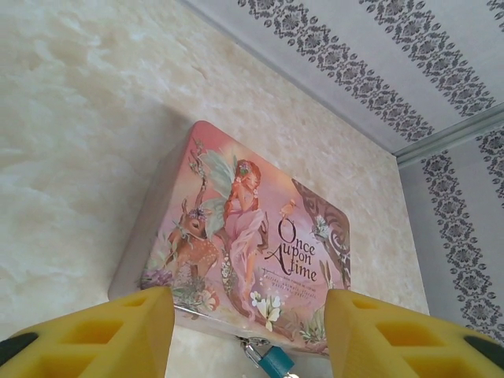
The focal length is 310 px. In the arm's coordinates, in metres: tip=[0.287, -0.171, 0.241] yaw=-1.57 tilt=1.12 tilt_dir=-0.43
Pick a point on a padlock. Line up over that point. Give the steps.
Padlock: pixel (277, 361)
Spot straight below the gripper: (64, 337)
Offset right in the image ≈ 0.174 m
Offset up in the image ≈ -0.015 m
Image right, in the arm's axes = (cos(yaw), sin(yaw)) = (cos(-1.57), sin(-1.57)) = (0.001, -1.000)
Image up, in the arm's axes = (-sin(yaw), cos(yaw)) = (1.000, 0.001)
Move = offset right × image right + offset up × image up = 0.174 × (0.001, -1.000) + (-0.015) × (1.000, 0.001) = (-0.015, -0.174) m
Target = tip + move = (0.287, -0.171) + (-0.015, -0.174) = (0.272, -0.345) m
Distance to move = √((-0.015)² + (-0.174)²) = 0.175 m
Lined up to begin with (within 0.02 m)? 0.175 ≥ 0.02, so no
